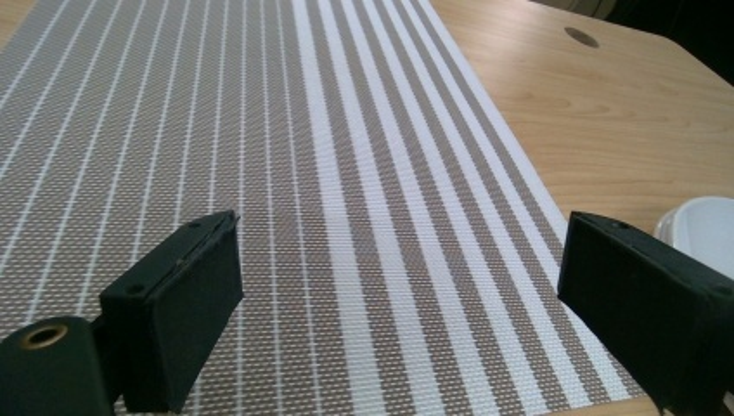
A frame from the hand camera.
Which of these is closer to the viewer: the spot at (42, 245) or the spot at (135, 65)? The spot at (42, 245)
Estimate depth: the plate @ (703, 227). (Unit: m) Roughly 0.226 m
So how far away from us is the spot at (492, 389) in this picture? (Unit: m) Roughly 0.147 m
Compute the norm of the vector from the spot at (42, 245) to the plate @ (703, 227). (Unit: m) Roughly 0.332 m
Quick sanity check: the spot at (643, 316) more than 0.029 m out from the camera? Yes
